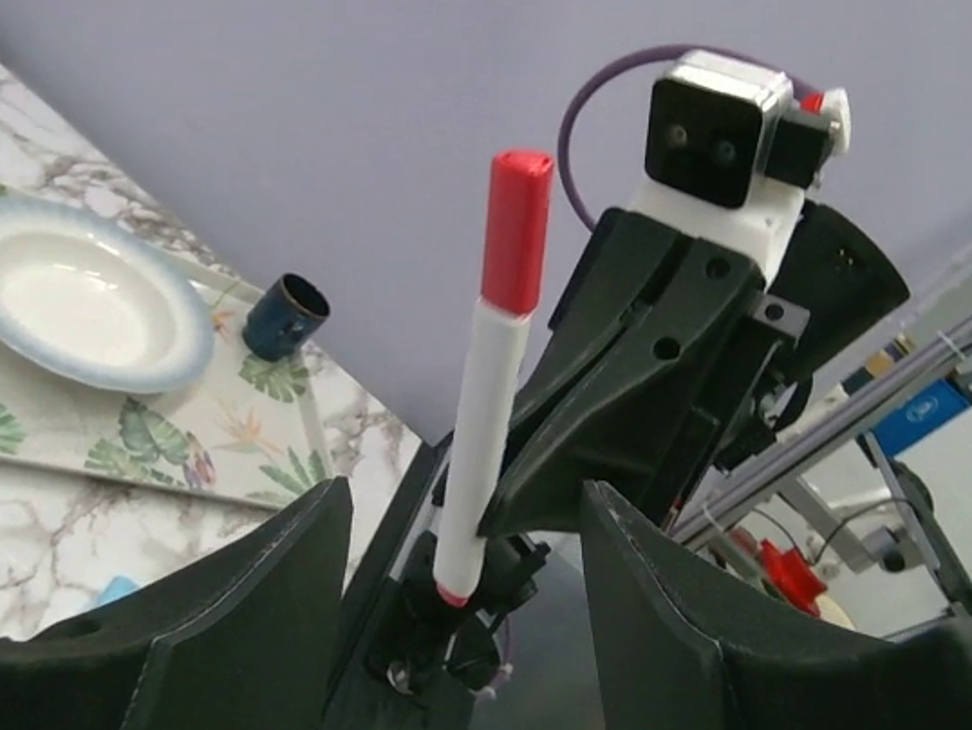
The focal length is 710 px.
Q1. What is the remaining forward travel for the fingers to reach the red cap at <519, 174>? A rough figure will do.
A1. ~3 cm

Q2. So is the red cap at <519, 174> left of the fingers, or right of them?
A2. Right

